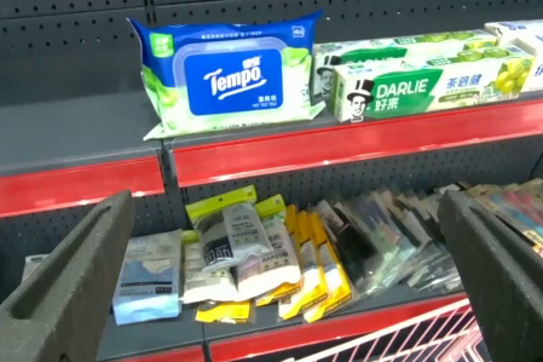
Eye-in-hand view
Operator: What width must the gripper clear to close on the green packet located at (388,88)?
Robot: That'd be about 0.054 m.
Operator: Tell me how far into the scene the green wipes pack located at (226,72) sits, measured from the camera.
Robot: Estimated at 0.389 m.
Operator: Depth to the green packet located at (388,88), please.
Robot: Close to 0.412 m.
